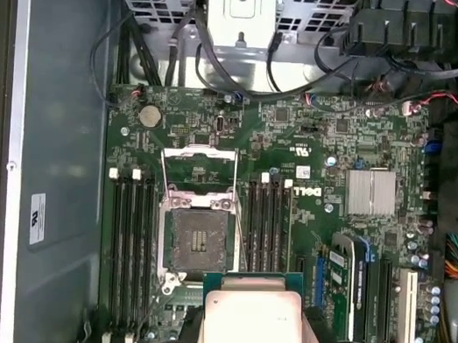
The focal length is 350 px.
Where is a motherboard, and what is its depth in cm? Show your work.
Pixel: (221, 184)
Edge pixels: (103, 215), (432, 228)
Apparent size = √((432 - 103)² + (228 - 215)²) = 329 px
True size ≈ 30.6 cm
Depth = focal length × true size / apparent size = 350 × 30.6 / 329 = 32.6 cm
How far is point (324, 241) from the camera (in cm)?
32.8
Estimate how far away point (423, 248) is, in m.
0.331
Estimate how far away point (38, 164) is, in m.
0.209
